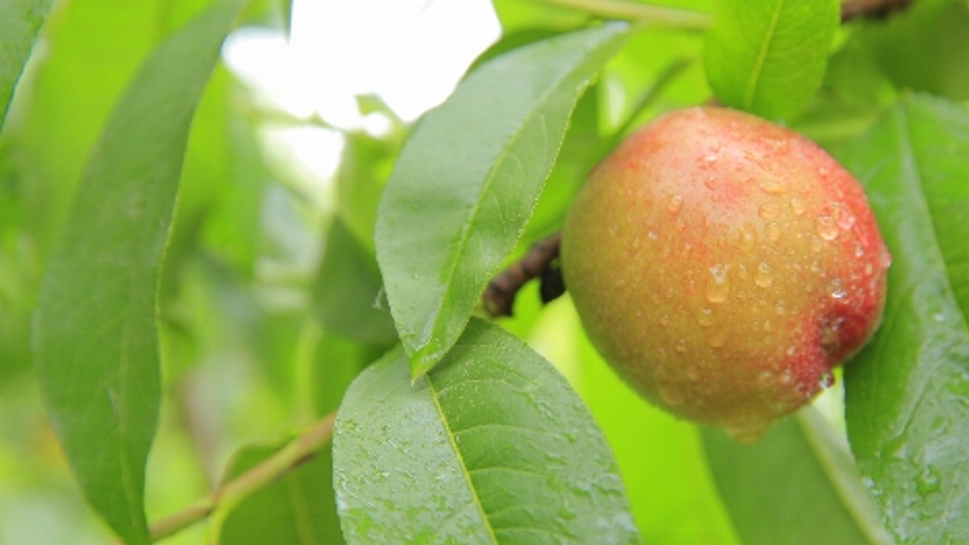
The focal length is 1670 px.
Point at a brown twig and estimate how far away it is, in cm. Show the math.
Location: (519, 275)
Edge pixels: (486, 310), (560, 234)
Size in the image = √((560 - 486)² + (310 - 234)²) = 106 px
Actual size ≈ 1.9 cm
Depth = focal length · actual size / size in the image = 1670 · 1.9 / 106 = 29.9 cm
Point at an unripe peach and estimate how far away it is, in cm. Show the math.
Location: (724, 265)
Edge pixels: (604, 162), (835, 364)
Size in the image = √((835 - 604)² + (364 - 162)²) = 307 px
Actual size ≈ 4.9 cm
Depth = focal length · actual size / size in the image = 1670 · 4.9 / 307 = 26.7 cm
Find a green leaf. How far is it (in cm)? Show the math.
Location: (476, 182)
Edge pixels: (397, 327), (571, 34)
Size in the image = √((571 - 397)² + (327 - 34)²) = 341 px
Actual size ≈ 5.4 cm
Depth = focal length · actual size / size in the image = 1670 · 5.4 / 341 = 26.4 cm
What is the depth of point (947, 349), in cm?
26.9
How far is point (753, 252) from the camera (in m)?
0.263
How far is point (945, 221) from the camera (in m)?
0.280
